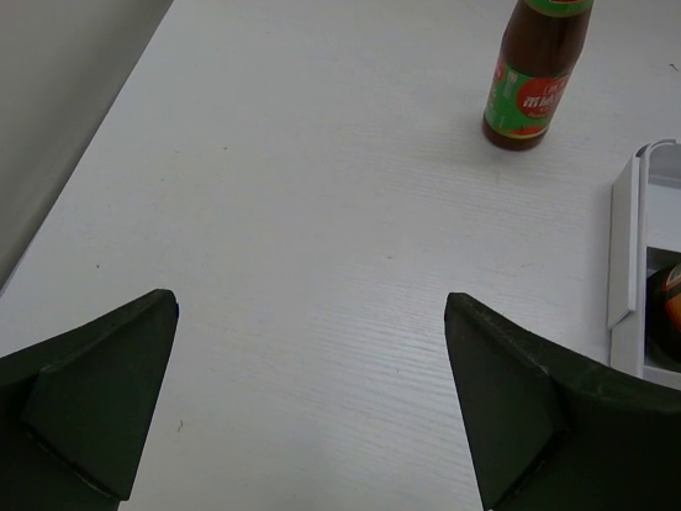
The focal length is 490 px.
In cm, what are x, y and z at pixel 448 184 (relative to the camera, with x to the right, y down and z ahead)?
(8.7, -5.8, 39.5)

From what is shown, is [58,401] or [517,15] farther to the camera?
[517,15]

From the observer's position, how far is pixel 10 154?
435 millimetres

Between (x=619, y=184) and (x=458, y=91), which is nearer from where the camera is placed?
(x=619, y=184)

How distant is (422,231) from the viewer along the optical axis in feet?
1.242

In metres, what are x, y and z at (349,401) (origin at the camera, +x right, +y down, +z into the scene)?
(0.006, 0.099, 0.329)

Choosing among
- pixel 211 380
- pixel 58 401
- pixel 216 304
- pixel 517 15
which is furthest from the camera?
pixel 216 304

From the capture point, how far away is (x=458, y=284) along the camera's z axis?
357 mm

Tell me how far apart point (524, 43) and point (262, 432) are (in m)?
0.309

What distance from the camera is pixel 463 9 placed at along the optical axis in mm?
481

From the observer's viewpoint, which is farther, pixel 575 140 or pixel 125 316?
pixel 575 140

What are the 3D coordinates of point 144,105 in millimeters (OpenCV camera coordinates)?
(-193, -148, 468)

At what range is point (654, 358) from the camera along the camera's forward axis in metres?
0.308

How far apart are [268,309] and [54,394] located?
27.8 centimetres

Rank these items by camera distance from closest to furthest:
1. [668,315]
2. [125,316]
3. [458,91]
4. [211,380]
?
1. [125,316]
2. [668,315]
3. [211,380]
4. [458,91]

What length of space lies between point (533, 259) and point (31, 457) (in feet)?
1.124

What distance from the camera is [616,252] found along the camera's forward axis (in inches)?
13.37

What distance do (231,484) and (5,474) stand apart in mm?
267

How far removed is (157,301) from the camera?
13.5 centimetres

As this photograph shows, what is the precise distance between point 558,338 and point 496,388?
258 millimetres

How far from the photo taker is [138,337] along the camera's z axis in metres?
0.122

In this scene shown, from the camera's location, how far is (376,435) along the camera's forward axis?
31.8 cm

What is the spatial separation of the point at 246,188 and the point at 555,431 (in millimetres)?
363
